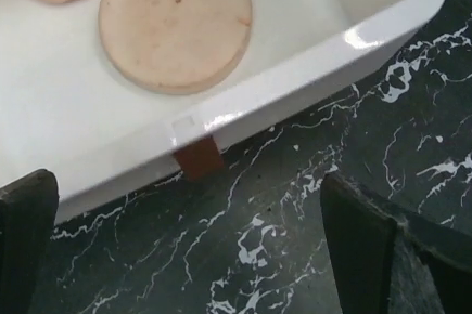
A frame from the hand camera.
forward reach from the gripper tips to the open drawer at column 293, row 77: 6 centimetres.
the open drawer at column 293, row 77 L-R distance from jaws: Right: 4 centimetres.
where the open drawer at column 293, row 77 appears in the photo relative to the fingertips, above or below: Above.
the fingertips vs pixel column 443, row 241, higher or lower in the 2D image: Higher.
